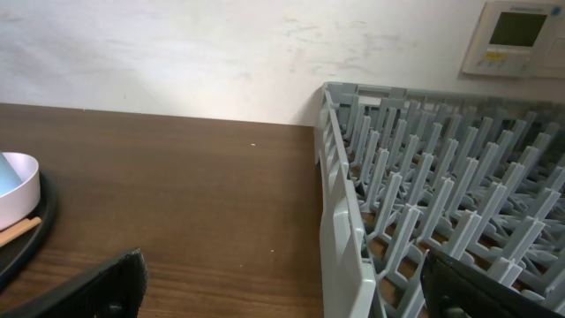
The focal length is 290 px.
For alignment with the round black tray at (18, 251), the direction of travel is left.
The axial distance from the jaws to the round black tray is 15.1 centimeters.
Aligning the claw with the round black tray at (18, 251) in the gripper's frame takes 26.8 centimeters to the left and 13.7 centimeters down.
